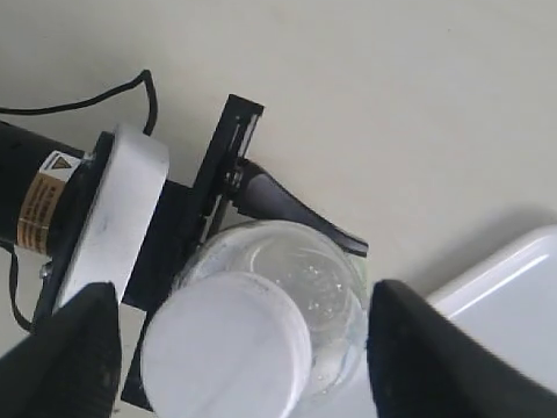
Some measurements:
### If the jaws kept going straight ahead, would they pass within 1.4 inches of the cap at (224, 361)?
yes

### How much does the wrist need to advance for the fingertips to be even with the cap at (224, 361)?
0.7 centimeters

